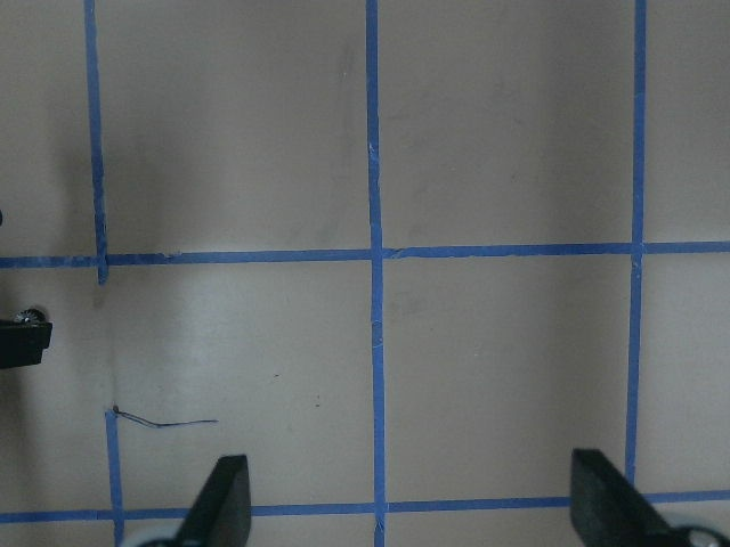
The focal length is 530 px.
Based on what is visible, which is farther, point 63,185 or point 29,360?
point 63,185

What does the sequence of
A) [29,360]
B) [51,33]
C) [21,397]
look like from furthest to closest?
[21,397] > [51,33] > [29,360]

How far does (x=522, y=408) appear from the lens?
495 mm

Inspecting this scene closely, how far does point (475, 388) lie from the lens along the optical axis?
492 millimetres

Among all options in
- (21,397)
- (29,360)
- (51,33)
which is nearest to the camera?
(29,360)

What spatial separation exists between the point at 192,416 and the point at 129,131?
26.3 cm

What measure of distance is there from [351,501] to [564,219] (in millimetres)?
330

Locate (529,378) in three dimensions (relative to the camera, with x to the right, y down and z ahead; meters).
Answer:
(0.148, 0.102, 0.493)

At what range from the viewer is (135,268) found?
18.68 inches

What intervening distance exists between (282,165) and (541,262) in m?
0.250

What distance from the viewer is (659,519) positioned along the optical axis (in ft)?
0.370

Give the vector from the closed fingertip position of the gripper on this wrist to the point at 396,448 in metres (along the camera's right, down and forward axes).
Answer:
(0.012, 0.108, 0.336)

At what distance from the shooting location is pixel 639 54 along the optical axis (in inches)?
18.38

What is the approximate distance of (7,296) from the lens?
474mm

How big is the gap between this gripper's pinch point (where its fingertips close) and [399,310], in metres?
0.325

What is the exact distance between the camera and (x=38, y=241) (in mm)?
470

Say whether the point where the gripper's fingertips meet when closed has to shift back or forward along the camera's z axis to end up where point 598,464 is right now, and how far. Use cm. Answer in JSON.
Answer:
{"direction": "back", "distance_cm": 2.6}

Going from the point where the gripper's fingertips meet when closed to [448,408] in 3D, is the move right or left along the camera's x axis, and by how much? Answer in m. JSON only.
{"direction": "right", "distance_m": 0.061}

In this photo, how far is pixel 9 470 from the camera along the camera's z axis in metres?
0.489

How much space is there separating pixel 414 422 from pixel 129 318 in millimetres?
279

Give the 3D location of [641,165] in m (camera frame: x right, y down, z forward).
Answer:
(0.244, -0.095, 0.476)

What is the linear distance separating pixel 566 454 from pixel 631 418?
70 mm

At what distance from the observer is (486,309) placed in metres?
0.486

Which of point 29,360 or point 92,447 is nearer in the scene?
point 29,360

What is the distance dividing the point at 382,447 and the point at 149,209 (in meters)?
0.305

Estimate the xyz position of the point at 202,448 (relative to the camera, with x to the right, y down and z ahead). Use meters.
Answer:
(-0.158, 0.167, 0.492)
